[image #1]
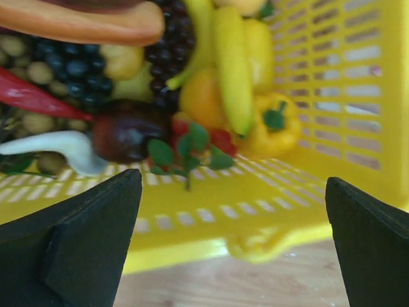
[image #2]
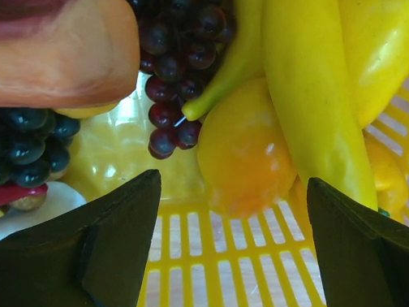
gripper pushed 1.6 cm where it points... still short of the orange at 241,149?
Yes.

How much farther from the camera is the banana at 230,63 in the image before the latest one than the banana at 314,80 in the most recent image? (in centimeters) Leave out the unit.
18.5

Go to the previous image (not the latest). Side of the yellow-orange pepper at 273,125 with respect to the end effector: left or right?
right

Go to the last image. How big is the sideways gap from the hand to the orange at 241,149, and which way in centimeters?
right: 0.4

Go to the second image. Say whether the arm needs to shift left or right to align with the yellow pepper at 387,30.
right

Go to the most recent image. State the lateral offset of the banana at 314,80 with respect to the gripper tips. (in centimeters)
right: 3.6

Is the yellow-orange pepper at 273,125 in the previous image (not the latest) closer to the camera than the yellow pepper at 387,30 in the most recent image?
No.

